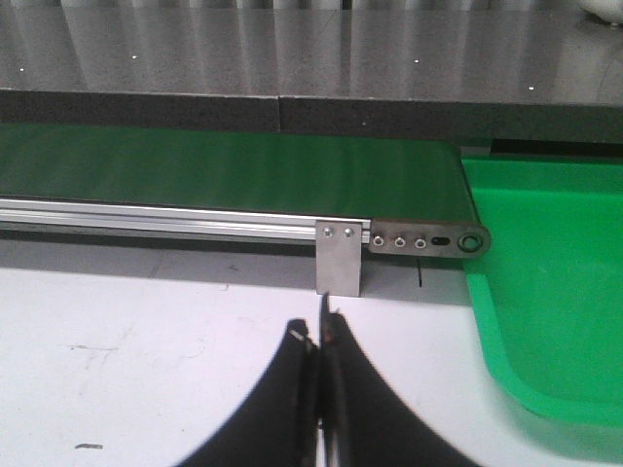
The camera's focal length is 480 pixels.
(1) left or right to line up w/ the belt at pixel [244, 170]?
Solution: Left, no doubt.
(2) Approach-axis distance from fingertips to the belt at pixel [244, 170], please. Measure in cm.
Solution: Roughly 29.2 cm ahead of the tips.
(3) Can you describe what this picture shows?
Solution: A dark gripper points over a scuffed white surface towards a green conveyor-like belt with a metal frame, with a bright green container on the right and a dark speckled ledge behind.
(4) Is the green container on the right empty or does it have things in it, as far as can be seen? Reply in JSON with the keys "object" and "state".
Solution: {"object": "green container", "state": "empty"}
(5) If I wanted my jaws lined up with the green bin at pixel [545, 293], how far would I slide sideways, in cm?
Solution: That's 17.9 cm to the right.
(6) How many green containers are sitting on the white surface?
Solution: There is one green container on the white surface.
